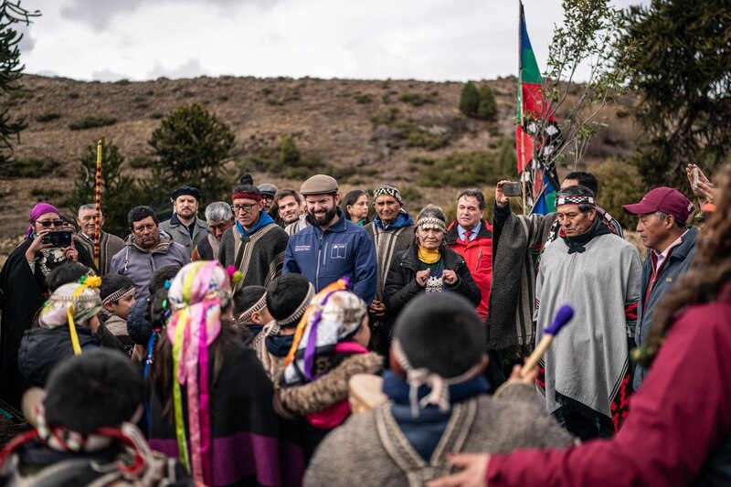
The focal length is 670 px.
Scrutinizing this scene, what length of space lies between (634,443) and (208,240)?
19.5 feet

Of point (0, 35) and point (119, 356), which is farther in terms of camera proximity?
point (0, 35)

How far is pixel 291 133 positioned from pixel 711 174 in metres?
32.7

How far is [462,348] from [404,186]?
34.5 metres

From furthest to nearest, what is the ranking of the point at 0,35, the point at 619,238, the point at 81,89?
the point at 81,89
the point at 0,35
the point at 619,238

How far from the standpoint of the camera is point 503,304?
601 cm

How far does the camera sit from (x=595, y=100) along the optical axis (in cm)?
841

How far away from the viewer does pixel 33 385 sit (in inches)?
169

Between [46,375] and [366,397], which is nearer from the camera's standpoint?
[366,397]

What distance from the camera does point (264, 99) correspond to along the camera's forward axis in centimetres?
5503

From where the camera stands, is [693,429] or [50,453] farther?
[50,453]

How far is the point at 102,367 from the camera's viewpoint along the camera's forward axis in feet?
6.97

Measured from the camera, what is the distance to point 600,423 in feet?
16.0

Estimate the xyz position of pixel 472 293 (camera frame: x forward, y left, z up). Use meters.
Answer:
(5.77, -0.93, -0.43)

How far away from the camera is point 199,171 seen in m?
22.4

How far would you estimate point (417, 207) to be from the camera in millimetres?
31609

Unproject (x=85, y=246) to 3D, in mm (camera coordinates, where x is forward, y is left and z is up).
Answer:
(6938, 2913, -29)

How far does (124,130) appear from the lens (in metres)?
47.8

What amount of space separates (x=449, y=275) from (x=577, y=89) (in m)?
41.3

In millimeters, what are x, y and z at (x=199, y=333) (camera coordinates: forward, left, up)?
(3029, 753, -411)

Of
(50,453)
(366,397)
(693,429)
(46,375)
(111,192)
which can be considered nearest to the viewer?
(693,429)

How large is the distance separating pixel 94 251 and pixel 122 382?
5.02 m

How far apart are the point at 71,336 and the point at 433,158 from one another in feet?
130
